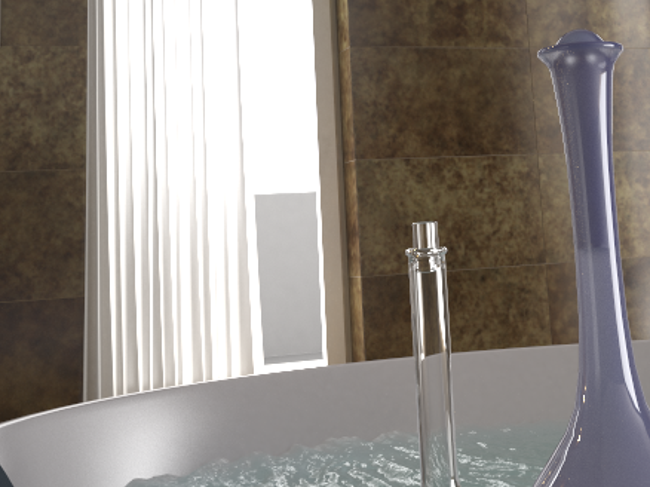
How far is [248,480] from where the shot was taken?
2149 mm

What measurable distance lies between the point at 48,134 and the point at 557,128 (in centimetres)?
164

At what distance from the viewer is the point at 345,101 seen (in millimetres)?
4112

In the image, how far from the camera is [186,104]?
3845 mm

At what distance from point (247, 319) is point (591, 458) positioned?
314 cm

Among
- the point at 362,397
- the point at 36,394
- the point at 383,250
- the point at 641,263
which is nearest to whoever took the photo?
the point at 362,397

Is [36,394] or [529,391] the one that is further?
[36,394]

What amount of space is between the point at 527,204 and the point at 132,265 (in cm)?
129

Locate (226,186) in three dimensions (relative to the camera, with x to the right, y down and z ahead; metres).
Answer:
(-0.29, -0.17, 3.88)

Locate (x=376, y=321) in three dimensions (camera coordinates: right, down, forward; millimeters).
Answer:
(161, 230, 4045)

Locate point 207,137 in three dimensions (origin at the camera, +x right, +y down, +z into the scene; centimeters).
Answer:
(-35, -32, 390)

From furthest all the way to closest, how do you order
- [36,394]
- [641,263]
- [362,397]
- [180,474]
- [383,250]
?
1. [641,263]
2. [383,250]
3. [36,394]
4. [362,397]
5. [180,474]

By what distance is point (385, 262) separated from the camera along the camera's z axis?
4.06 meters

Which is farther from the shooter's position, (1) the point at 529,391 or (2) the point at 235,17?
(2) the point at 235,17

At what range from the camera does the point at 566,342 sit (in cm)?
424

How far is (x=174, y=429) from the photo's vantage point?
90.7 inches

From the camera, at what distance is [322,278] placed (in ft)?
13.5

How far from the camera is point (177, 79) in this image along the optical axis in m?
3.88

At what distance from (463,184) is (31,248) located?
133cm

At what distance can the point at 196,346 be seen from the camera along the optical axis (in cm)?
383

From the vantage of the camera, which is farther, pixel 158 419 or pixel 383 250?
pixel 383 250

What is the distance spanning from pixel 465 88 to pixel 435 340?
335cm

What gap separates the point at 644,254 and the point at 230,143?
147 cm
